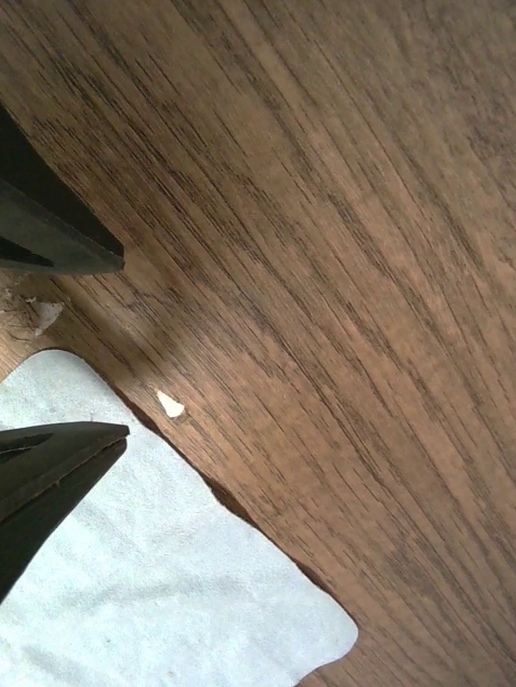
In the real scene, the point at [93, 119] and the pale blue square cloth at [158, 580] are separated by 124 millimeters, point to point.
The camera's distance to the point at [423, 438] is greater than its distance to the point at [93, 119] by 26 millimeters.
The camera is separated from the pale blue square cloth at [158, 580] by 125 millimeters.
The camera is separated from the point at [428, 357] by 108 millimeters.
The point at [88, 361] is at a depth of 105 millimeters.
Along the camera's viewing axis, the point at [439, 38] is 87 millimeters out.
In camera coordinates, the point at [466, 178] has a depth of 96 millimeters.
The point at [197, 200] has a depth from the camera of 95 millimeters.
